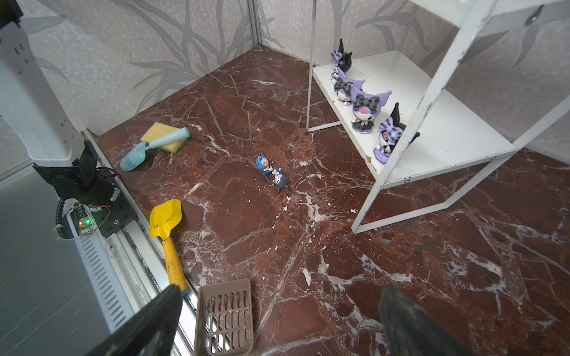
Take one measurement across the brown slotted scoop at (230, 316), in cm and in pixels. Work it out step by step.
Physical span ~ 8.7 cm
Edge pixels: (197, 317), (251, 316)
Span in pixels = sqrt((251 - 197)**2 + (317 - 316)**2) = 54 px
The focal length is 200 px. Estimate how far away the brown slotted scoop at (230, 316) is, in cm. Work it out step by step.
Distance = focal length * physical span / span in pixels = 200 * 8.7 / 54 = 32.2 cm
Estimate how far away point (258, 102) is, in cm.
65.1
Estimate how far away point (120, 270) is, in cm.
38.5
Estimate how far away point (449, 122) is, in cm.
31.2
